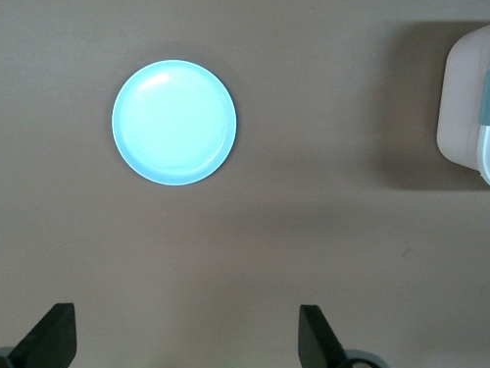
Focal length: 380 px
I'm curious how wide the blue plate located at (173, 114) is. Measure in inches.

7.3 inches

